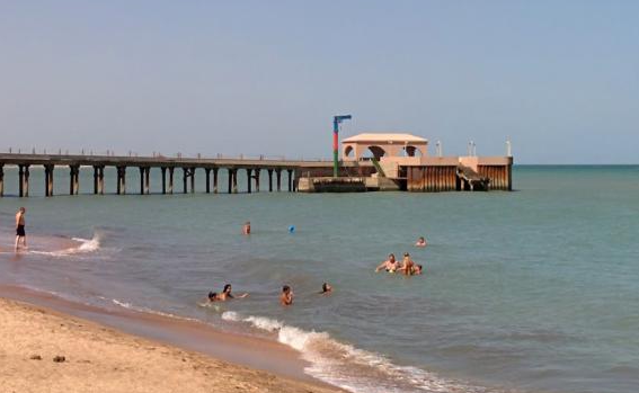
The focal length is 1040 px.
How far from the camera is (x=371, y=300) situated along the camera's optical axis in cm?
2557

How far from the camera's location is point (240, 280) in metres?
29.8

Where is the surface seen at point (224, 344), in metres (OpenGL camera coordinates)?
(-1.71, -2.66, -18.61)

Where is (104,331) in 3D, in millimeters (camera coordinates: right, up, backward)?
(-3636, -2289, -17418)

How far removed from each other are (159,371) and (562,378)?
6.50 meters

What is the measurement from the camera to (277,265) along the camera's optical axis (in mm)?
33082

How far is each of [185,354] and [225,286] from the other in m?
10.3

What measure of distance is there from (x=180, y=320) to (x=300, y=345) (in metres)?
3.45

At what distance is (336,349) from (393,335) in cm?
211

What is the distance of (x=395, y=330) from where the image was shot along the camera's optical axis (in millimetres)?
20963

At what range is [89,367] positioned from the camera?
13222mm

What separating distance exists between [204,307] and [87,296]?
9.54 feet

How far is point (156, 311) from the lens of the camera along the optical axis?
75.3ft

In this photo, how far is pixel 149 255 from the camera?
123ft

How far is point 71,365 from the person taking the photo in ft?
43.4

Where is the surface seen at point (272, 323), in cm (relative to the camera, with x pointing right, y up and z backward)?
(-99, -267, -2166)

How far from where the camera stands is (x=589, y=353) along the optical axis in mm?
18500
